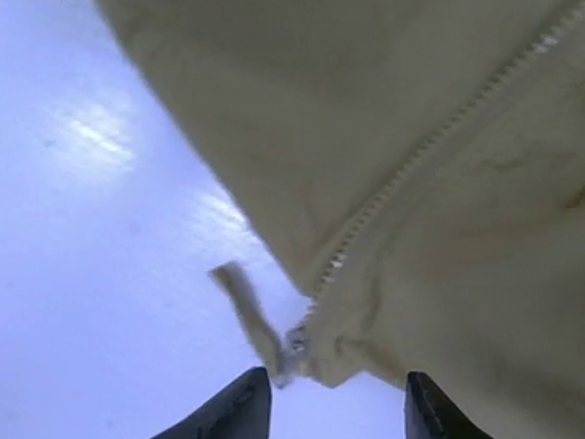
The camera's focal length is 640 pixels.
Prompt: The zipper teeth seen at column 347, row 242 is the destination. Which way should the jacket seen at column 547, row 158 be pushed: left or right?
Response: left

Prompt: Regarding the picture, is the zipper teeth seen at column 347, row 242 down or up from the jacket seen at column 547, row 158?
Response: down

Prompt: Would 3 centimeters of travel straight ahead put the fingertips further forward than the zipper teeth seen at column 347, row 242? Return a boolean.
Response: False

